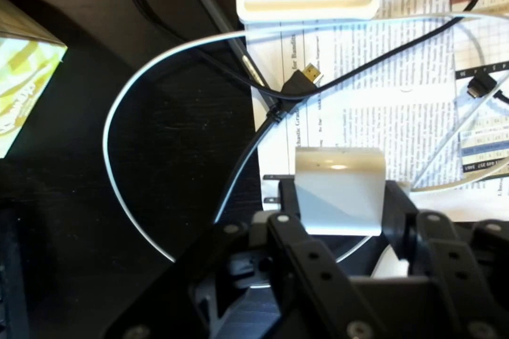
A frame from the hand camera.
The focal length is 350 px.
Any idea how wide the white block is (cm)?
4.1 cm.

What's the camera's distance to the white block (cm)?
16.0 cm.

